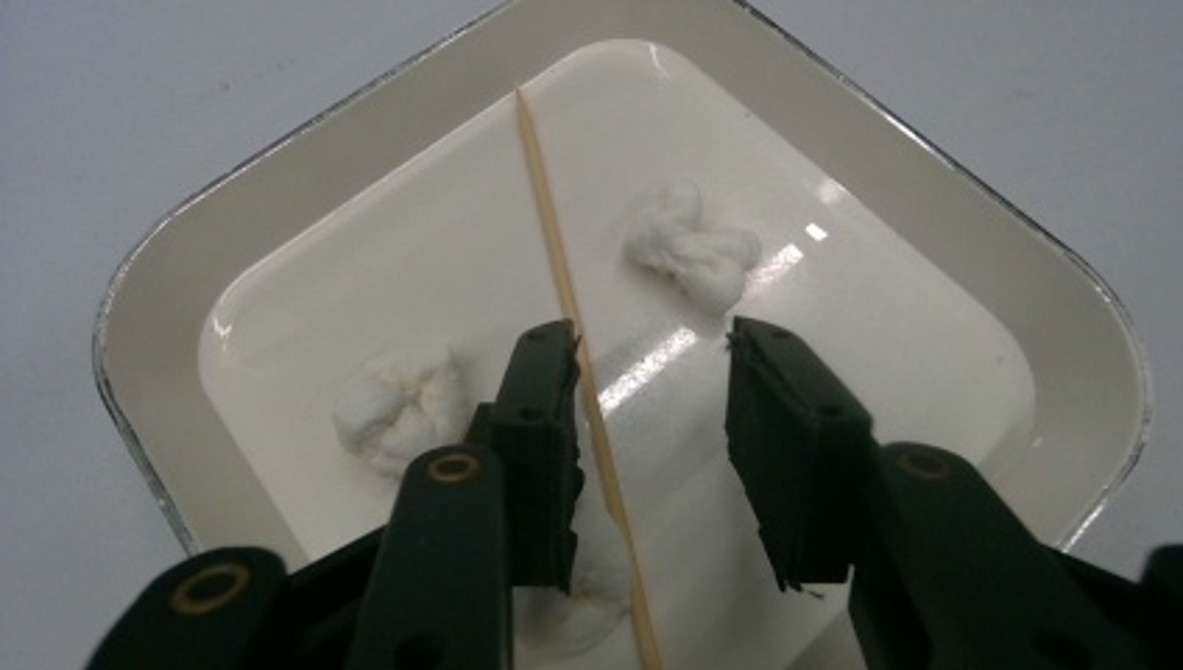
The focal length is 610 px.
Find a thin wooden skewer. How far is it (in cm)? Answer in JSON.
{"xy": [643, 623], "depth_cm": 10.6}
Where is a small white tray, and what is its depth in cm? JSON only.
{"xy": [358, 249], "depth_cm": 13.4}
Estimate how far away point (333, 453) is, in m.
0.118
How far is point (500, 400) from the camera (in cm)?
7.5
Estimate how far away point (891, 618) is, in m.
0.062
